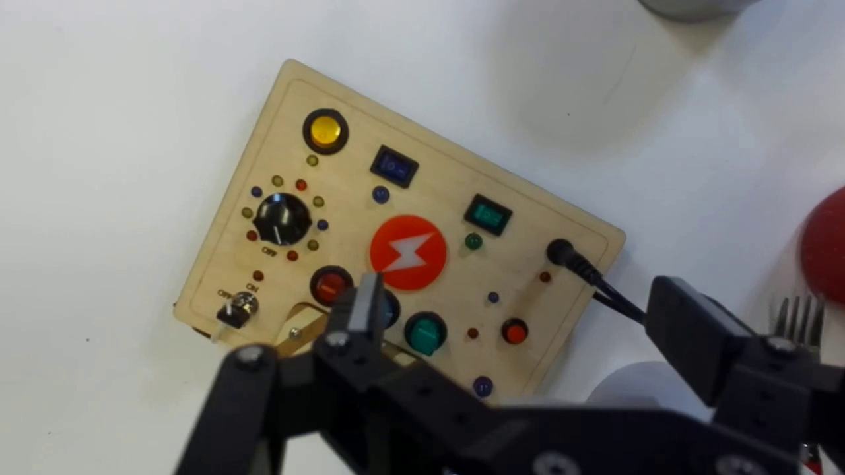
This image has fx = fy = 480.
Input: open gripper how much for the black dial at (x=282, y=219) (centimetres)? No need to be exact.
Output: 3cm
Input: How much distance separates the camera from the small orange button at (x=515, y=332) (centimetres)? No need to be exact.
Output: 25cm
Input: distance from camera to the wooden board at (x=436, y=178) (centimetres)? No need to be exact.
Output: 24cm
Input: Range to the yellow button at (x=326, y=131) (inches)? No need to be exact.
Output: 9in
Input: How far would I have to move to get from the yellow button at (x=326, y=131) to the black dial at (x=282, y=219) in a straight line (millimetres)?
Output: 48mm
